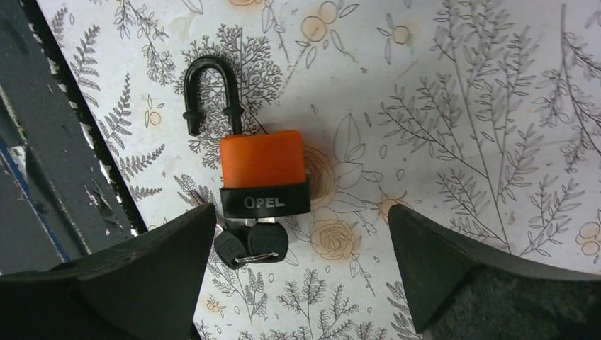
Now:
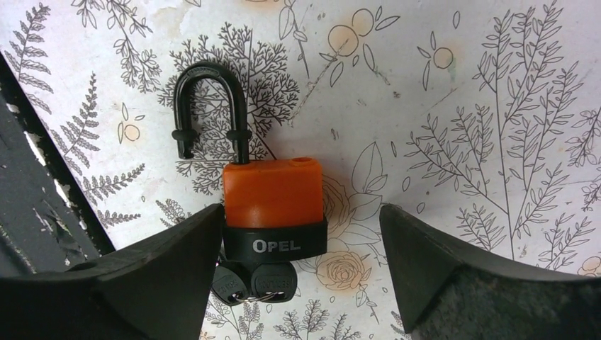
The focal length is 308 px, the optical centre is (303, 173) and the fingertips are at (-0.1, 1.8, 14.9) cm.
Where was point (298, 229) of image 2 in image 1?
[282, 188]
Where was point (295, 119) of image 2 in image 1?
[281, 98]
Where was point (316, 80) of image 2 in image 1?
[295, 63]
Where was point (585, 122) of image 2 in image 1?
[548, 82]
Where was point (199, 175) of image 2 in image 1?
[206, 151]
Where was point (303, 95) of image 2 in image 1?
[285, 77]
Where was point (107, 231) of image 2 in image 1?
[137, 204]
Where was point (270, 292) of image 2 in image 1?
[265, 253]
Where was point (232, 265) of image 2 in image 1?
[233, 230]
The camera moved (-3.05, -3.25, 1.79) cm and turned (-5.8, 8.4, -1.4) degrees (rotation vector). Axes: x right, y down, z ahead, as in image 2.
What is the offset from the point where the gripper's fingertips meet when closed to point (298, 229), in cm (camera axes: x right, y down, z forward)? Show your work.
Same point in image 1: (282, 188)
Lens distortion: small
With the camera's turn undone = (282, 188) rotated by (5.8, -8.4, 1.4) degrees = (236, 156)
Parallax in y = 156 − 229 = -73 px
Pixels from centre = 156 − 173 = -17 px
Depth = (focal length × move down − pixels from centre × move ahead) ÷ parallax = (308 × (-3.25) − (-17) × 1.79) ÷ (-73) = (-1001 − (-30.43)) ÷ (-73) = -970.57 ÷ (-73) = 13.3 cm
Right of the camera = (x − centre x) × depth ÷ focal length = (298 − 303) × 13.3 ÷ 308 = -0.2 cm
Down from the camera = (y − centre y) × depth ÷ focal length = (229 − 173) × 13.3 ÷ 308 = 2.4 cm
From the fingertips = (right, down, depth) − fingertips = (-0.2, 2.4, 13.3) − (-0.1, 1.8, 14.9) = (-0.1, 0.6, -1.6) cm
If I closed now, would that point be between the fingertips? yes
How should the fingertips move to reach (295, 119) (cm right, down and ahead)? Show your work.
Same point in image 1: (281, 98)
Lens distortion: small
With the camera's turn undone = (281, 98) rotated by (5.8, -8.4, 1.4) degrees = (236, 61)
Parallax in x = 236 − 295 = -59 px
Pixels from centre = 236 − 303 = -67 px
Depth = (focal length × move right − pixels from centre × move ahead) ÷ parallax = (308 × (-3.05) − (-67) × 1.79) ÷ (-59) = (-939.4 − (-119.93)) ÷ (-59) = -819.47 ÷ (-59) = 13.9 cm
Right of the camera = (x − centre x) × depth ÷ focal length = (295 − 303) × 13.9 ÷ 308 = -0.4 cm
Down from the camera = (y − centre y) × depth ÷ focal length = (119 − 173) × 13.9 ÷ 308 = -2.4 cm
From the fingertips = (right, down, depth) − fingertips = (-0.4, -2.4, 13.9) − (-0.1, 1.8, 14.9) = (-0.3, -4.2, -1.0) cm
If I closed now, would that point be between the fingertips? no
